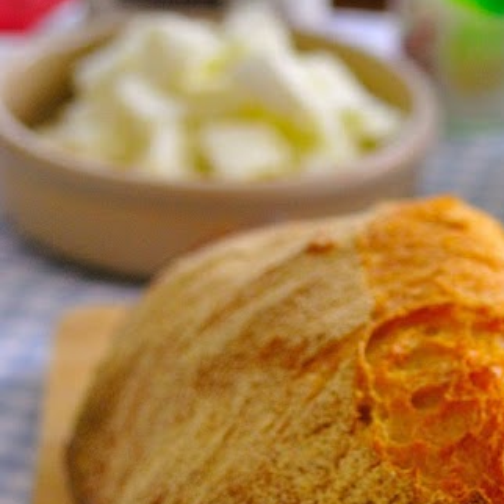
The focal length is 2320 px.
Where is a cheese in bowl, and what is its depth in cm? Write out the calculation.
Position in the image: (216, 100)
Edge pixels: (72, 94), (396, 108)
Size in pixels = √((396 − 72)² + (108 − 94)²) = 324 px
True size ≈ 10.6 cm
Distance from the camera = focal length × true size ÷ size in pixels = 2320 × 10.6 ÷ 324 = 75.9 cm
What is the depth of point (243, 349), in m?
0.592
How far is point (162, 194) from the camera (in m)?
0.728
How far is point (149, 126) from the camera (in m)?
0.748
